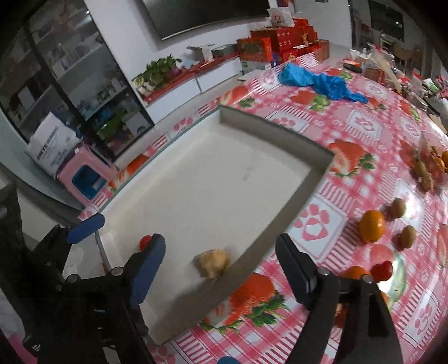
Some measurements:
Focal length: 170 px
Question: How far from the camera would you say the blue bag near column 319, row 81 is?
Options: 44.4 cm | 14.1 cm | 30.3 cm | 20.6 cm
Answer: 30.3 cm

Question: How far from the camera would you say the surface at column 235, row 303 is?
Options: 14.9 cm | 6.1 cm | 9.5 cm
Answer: 14.9 cm

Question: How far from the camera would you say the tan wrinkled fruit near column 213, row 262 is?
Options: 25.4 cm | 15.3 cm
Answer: 15.3 cm

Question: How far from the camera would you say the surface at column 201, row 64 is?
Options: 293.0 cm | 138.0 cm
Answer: 138.0 cm

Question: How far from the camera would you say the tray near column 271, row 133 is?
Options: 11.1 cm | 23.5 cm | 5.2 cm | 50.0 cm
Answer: 23.5 cm

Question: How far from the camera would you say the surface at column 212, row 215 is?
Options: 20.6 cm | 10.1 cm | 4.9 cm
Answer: 20.6 cm

